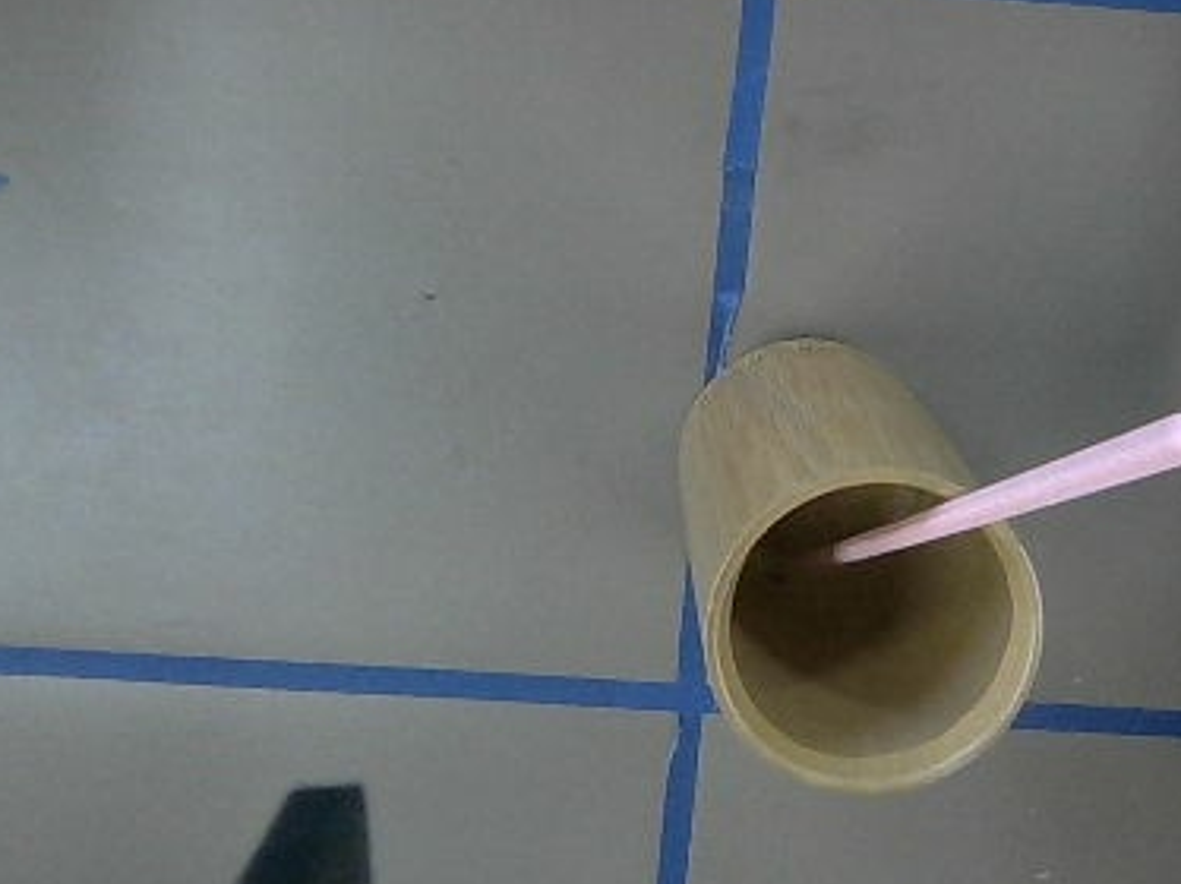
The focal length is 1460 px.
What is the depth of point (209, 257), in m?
0.45
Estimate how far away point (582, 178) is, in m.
0.45
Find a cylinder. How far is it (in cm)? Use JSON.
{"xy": [869, 674], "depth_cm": 40.0}
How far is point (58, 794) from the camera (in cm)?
48.4
